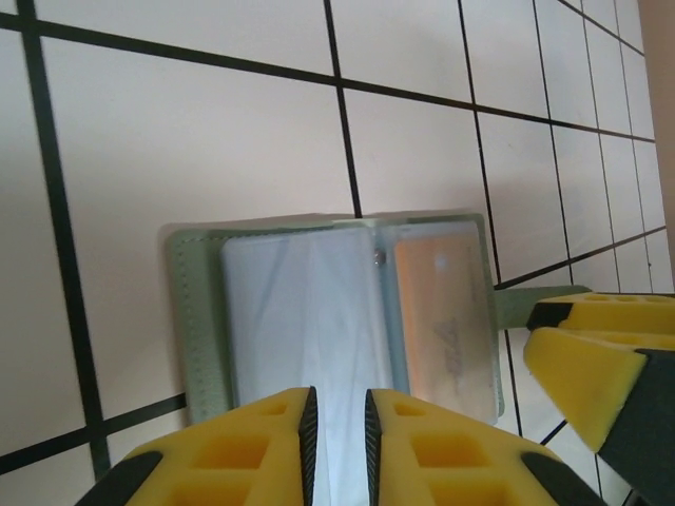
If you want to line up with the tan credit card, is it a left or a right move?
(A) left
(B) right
B

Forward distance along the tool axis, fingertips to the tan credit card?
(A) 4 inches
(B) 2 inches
A

